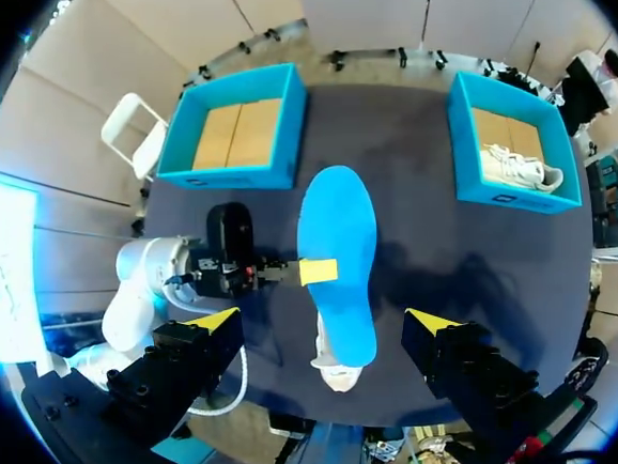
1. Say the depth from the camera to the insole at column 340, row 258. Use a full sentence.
Looking through the camera, the insole at column 340, row 258 is about 9.5 inches away.
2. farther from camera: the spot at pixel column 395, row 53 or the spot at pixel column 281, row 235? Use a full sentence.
Depth comparison of the spot at pixel column 395, row 53 and the spot at pixel column 281, row 235: the farther is the spot at pixel column 395, row 53.
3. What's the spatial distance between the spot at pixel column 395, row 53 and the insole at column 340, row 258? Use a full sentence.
A straight line from the spot at pixel column 395, row 53 to the insole at column 340, row 258 would be 76.3 inches long.
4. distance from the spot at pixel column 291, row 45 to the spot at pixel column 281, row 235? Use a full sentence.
The segment joining the spot at pixel column 291, row 45 and the spot at pixel column 281, row 235 has a length of 78.7 inches.
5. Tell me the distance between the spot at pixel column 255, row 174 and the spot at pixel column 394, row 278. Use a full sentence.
The straight-line distance between the spot at pixel column 255, row 174 and the spot at pixel column 394, row 278 is 15.1 inches.
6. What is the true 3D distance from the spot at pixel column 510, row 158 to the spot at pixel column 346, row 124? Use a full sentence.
Measured point to point, the spot at pixel column 510, row 158 and the spot at pixel column 346, row 124 are 16.8 inches apart.
